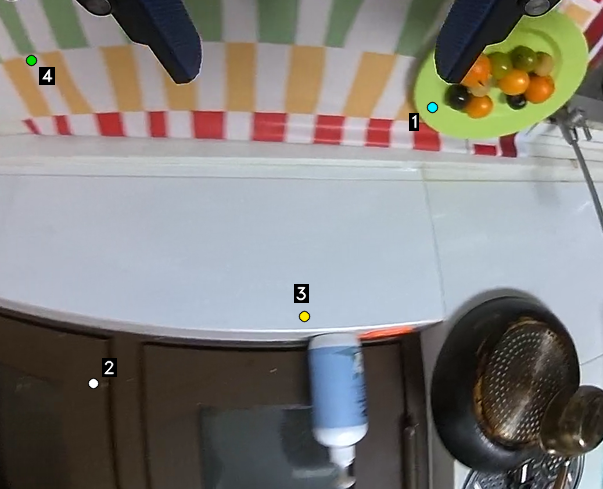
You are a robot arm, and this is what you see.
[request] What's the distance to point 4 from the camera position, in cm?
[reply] about 27.8 cm
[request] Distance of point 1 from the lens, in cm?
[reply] about 37.1 cm
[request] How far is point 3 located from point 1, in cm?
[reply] about 27.7 cm
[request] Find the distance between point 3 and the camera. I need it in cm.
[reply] about 39.0 cm
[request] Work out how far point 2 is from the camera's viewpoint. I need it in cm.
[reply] about 39.9 cm
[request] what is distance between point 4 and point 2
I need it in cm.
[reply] about 40.7 cm
